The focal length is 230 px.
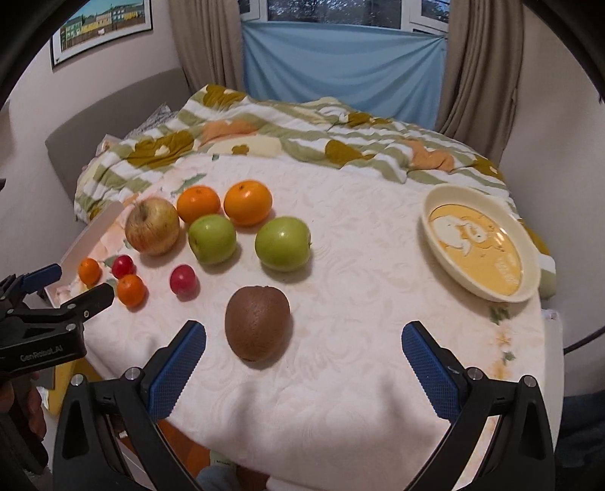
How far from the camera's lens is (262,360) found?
0.590 feet

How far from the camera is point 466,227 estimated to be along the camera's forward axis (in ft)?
0.876

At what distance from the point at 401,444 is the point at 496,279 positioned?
218mm

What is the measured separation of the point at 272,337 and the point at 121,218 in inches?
13.39

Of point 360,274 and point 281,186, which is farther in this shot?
point 281,186

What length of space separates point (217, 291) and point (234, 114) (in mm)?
938

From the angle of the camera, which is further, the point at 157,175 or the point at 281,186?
the point at 157,175

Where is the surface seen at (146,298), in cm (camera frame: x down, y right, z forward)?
(4.5, -17.6, 21.6)

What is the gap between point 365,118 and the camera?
0.986 meters

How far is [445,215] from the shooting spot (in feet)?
0.920

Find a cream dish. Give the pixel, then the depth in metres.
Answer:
(480, 247), 0.244 metres

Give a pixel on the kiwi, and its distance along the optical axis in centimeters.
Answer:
(258,328), 16.4 centimeters

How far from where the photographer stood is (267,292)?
183 millimetres

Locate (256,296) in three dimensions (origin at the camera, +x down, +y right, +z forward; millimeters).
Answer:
(30, -37, 179)

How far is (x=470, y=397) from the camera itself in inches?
2.00

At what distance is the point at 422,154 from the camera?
726 mm

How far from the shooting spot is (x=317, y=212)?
29.3cm

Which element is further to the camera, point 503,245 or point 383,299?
point 503,245

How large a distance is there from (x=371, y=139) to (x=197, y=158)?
0.712m
